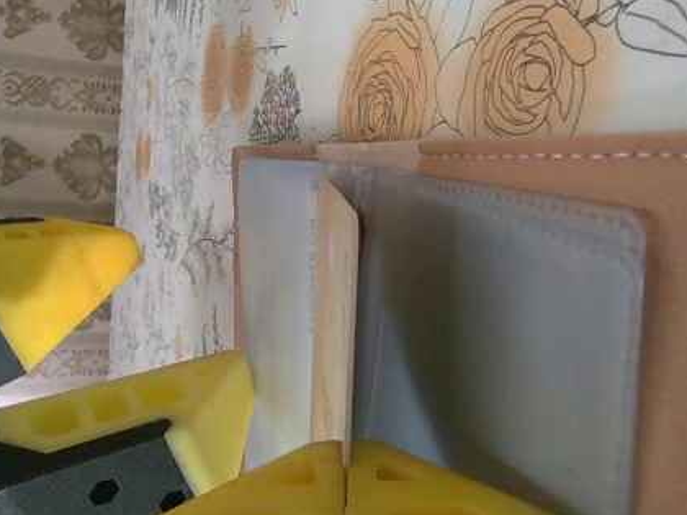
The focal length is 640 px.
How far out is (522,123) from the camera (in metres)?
0.089

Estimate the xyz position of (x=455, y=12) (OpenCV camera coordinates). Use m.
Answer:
(0.018, -0.040, 0.104)

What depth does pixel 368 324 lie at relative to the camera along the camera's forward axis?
12.5cm

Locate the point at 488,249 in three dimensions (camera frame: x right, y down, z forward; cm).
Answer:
(2.0, -0.1, 8.9)

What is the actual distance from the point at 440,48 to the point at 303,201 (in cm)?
5.4

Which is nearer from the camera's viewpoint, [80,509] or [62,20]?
[80,509]

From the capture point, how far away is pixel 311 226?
0.144m

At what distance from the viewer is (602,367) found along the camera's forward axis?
71 millimetres

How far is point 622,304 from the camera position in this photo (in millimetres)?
68

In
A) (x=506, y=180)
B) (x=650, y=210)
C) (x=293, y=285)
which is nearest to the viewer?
(x=650, y=210)

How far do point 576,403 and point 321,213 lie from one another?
76mm

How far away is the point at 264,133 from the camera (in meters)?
0.195

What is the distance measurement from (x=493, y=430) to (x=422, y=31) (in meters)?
0.069

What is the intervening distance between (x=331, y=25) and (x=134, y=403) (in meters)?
0.099

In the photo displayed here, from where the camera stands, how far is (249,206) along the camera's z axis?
183 millimetres

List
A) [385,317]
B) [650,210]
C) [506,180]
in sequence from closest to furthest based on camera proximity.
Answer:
[650,210] < [506,180] < [385,317]

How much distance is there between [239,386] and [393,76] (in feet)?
0.288

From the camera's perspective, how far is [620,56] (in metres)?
0.074

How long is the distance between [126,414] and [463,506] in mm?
93

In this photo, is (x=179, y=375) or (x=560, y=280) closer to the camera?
(x=560, y=280)

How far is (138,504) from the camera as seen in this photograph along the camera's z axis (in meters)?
0.137

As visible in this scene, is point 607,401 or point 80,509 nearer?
point 607,401

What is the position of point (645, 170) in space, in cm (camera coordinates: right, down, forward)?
(3.1, -0.9, 6.5)
